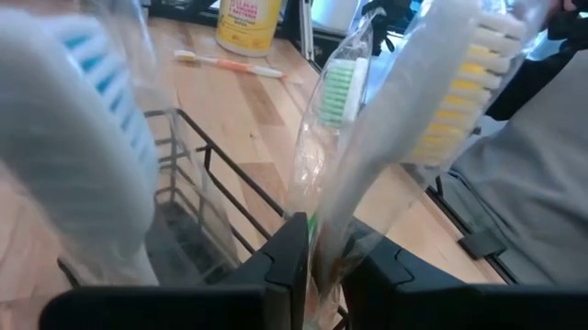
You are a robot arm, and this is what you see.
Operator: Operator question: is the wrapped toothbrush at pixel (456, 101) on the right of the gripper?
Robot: yes
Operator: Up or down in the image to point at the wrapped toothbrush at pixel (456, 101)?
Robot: In the picture, up.
